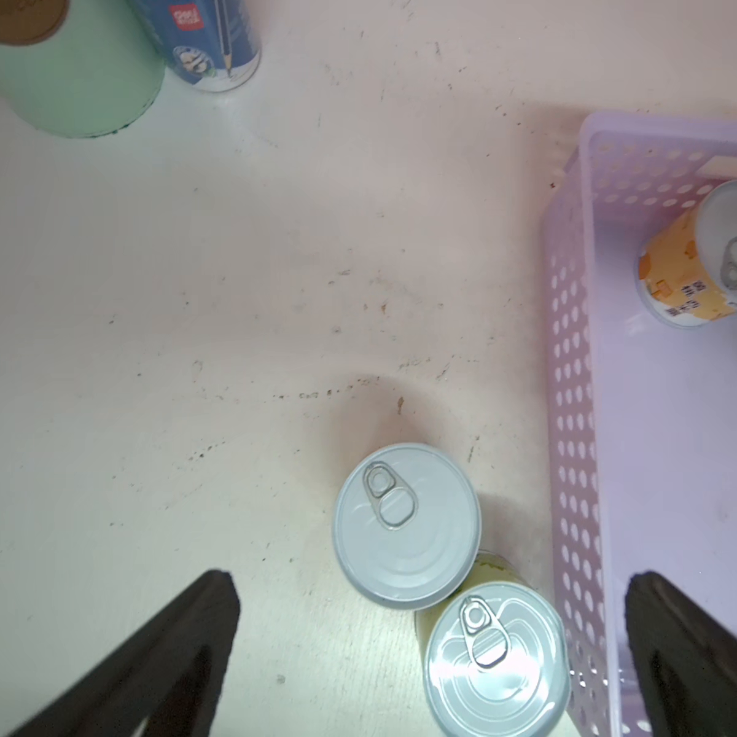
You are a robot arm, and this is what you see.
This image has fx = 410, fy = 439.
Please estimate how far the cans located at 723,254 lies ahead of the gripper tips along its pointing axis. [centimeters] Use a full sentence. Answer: The remaining forward travel before the fingers are even with the cans located at 723,254 is 18.9 centimeters.
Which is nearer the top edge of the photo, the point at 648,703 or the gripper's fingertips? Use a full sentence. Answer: The gripper's fingertips are closer to the top edge than the point at 648,703.
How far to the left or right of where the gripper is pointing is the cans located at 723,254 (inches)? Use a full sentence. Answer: Relative to the jaws, the side-to-side position of the cans located at 723,254 is 7.1 inches right.
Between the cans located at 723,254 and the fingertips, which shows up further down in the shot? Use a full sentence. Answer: The fingertips are further down in the shot.
